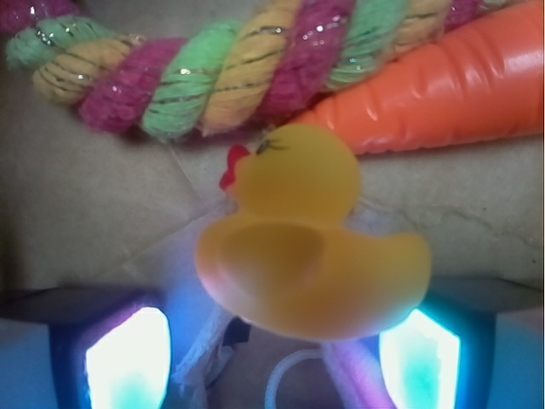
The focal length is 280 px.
**Determine the distance from the spot at (224, 356) to the spot at (283, 342). I need it in centimeters.**
1.5 cm.

**What depth would a depth sensor at the camera report for the spot at (468, 119)? I need it in centimeters.**
4.3 cm.

**How far apart, point to point, are the spot at (468, 119) and the spot at (57, 139)? I need it in centimeters.**
8.4 cm.

**What's the depth to the spot at (224, 356)? I need it in centimeters.**
6.5 cm.

**Using depth, how far is the spot at (208, 336) from the spot at (213, 183)? I need it in centimeters.**
3.5 cm.

**What's the range from the camera to the spot at (208, 336)? I need it in centimeters.**
6.4 cm.

